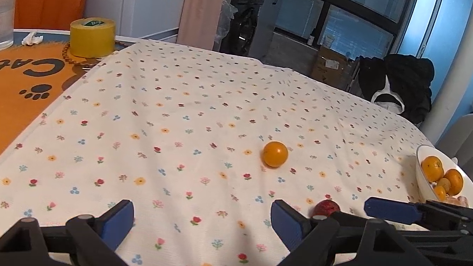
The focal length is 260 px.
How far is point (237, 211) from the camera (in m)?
0.206
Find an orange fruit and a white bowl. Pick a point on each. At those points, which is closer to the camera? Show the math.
Orange fruit: pixel (275, 152), depth ~ 25.0 cm
White bowl: pixel (428, 150), depth ~ 31.2 cm
Compare the depths: 25.0 < 31.2
Answer: orange fruit
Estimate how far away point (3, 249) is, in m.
0.064
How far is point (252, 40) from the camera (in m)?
2.047
